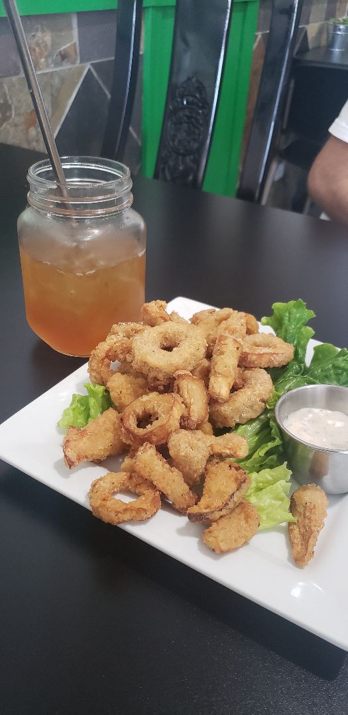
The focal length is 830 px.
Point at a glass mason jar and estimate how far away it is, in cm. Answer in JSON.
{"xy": [81, 252], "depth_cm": 53.8}
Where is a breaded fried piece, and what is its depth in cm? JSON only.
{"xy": [306, 521], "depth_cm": 43.5}
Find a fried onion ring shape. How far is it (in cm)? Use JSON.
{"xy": [168, 349], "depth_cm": 52.3}
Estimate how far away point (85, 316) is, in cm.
55.4
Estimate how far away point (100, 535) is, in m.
0.44
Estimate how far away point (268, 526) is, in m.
0.44
